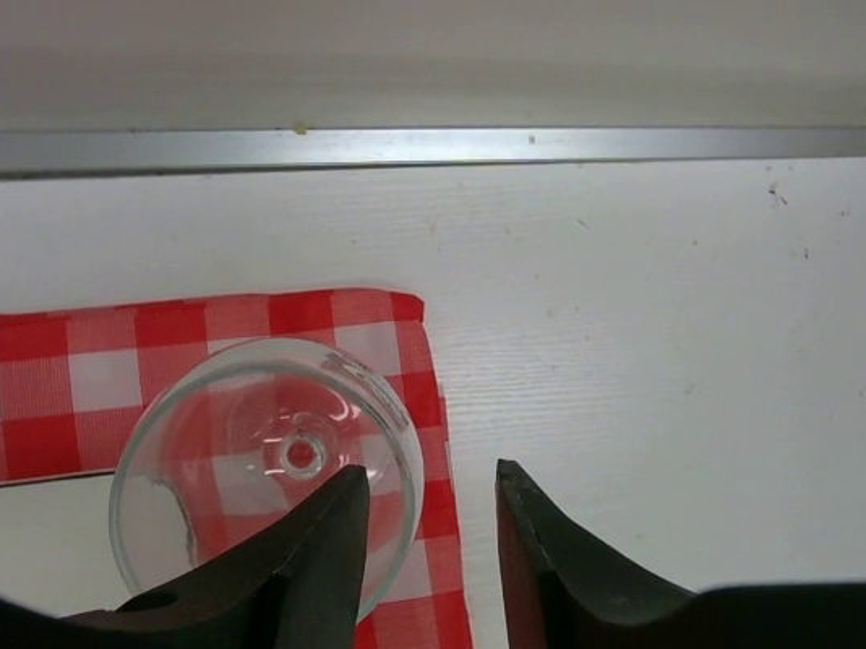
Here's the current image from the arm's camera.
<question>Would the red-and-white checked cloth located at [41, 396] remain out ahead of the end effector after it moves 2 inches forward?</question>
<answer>yes</answer>
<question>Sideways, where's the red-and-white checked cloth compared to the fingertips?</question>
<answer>left 7.6 inches</answer>
